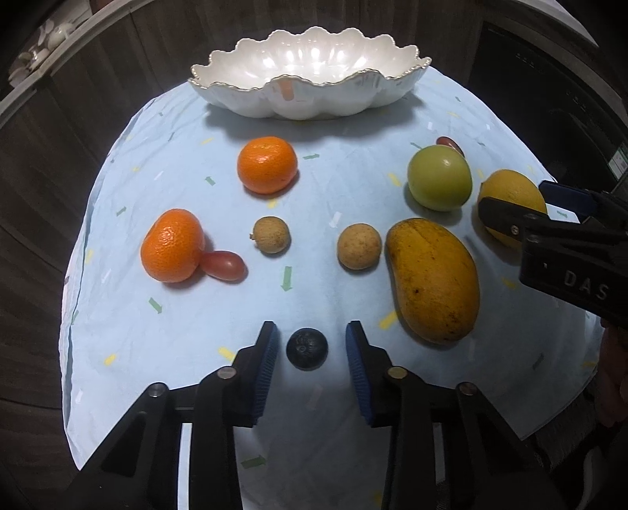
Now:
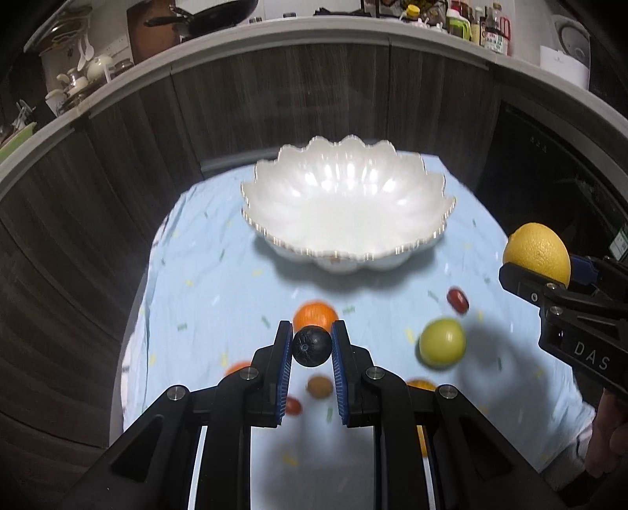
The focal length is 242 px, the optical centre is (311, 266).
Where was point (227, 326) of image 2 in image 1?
[166, 195]
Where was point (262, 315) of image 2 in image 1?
[207, 175]
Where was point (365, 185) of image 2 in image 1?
[332, 66]
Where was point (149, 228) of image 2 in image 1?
hidden
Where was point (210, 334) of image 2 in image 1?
[148, 208]
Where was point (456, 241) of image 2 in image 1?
[439, 109]
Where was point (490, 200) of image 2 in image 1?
hidden
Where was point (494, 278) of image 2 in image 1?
[488, 144]
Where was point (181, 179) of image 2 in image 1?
hidden
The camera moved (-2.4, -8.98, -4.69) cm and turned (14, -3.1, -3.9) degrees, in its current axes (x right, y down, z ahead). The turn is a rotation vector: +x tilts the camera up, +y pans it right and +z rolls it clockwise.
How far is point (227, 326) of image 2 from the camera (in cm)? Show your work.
Same point in image 1: (166, 195)
Lens distortion: too large to triangulate
Depth ≈ 24.6 cm
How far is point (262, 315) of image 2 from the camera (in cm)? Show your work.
Same point in image 1: (207, 175)
Lens distortion: too large to triangulate
Depth ≈ 25.3 cm
